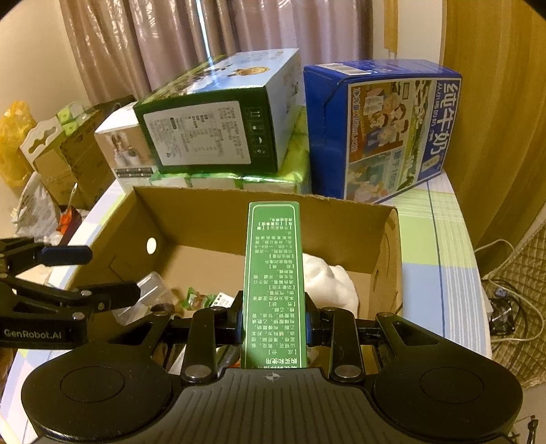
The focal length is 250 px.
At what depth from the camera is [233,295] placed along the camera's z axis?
1.110 ft

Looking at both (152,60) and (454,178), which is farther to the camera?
(152,60)

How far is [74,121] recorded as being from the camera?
3.107 feet

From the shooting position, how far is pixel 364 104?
0.868 ft

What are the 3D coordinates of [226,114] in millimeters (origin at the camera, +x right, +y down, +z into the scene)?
(-56, -147, 284)

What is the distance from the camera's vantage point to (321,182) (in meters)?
0.39

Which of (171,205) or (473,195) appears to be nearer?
(171,205)

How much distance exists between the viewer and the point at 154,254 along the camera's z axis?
37.9 centimetres

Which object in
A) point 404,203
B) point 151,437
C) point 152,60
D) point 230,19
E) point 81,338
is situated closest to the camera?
point 151,437

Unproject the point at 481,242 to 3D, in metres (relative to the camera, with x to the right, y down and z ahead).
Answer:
(0.679, 0.022, 0.626)

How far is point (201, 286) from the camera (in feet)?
1.16

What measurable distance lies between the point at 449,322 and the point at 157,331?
0.35 metres

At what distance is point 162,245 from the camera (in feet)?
1.31

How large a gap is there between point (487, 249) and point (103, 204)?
1124mm

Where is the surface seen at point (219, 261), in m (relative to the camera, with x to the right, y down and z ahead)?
(-0.079, 0.038, 0.377)

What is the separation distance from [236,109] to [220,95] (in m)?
0.03

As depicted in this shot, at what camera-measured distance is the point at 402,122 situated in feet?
1.01

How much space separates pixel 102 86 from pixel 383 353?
2.05 metres

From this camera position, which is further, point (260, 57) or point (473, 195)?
point (473, 195)

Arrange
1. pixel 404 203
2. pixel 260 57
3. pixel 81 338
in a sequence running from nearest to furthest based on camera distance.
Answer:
pixel 81 338 → pixel 260 57 → pixel 404 203

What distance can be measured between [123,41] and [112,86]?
1.341 feet

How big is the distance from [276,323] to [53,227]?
125.0 centimetres

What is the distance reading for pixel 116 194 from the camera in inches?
21.16
